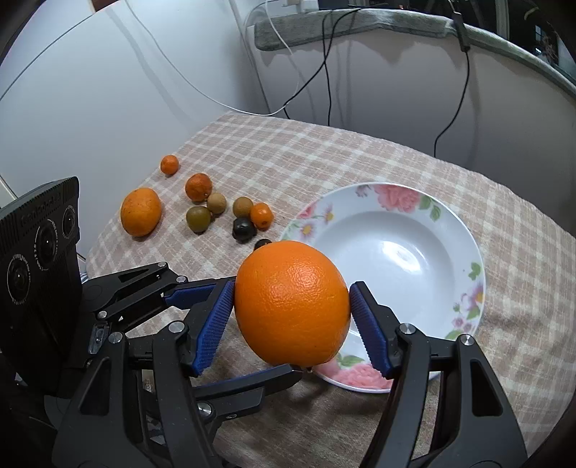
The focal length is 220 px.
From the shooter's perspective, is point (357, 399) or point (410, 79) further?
point (410, 79)

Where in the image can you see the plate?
(479, 274)

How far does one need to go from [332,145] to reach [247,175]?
12.9cm

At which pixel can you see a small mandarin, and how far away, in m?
[261,215], 0.234 m

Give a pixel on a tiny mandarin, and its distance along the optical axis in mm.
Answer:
(169, 165), 354 mm

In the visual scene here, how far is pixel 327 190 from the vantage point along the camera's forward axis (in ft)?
0.84

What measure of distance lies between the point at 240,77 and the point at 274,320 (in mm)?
588

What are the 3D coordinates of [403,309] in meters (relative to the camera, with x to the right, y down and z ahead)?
(0.092, 0.067, 0.155)

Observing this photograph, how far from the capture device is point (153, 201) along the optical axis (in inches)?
10.82

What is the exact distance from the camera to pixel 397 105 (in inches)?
13.98

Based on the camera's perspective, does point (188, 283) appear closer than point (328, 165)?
Yes

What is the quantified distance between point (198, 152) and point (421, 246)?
15.79 inches

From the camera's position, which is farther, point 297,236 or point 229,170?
point 229,170

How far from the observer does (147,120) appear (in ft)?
1.14

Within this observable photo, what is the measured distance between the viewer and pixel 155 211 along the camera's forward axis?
0.28 meters

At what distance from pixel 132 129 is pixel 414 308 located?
20.65 inches

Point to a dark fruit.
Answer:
[262, 244]

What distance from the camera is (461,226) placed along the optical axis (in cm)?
15.5

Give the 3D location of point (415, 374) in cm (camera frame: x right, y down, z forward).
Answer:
(3.9, 4.6, 4.9)

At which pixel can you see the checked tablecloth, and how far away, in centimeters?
[360,151], 28.6 centimeters

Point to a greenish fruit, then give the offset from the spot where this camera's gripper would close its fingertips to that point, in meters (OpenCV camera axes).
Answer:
[198, 219], offset (-0.111, -0.046, 0.123)

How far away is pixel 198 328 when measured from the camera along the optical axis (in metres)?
0.07

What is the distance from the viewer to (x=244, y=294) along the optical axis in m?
0.10
